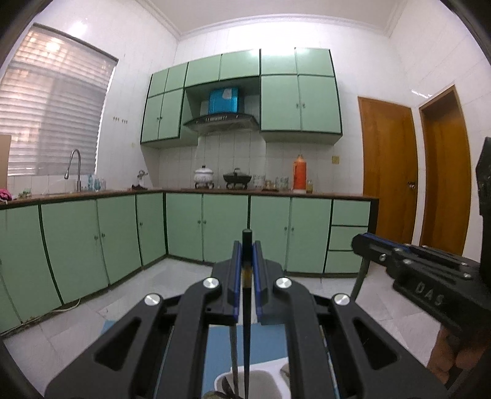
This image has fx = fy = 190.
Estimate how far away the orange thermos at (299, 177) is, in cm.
176.0
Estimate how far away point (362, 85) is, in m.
1.799
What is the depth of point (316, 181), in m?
2.067
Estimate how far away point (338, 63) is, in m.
1.834
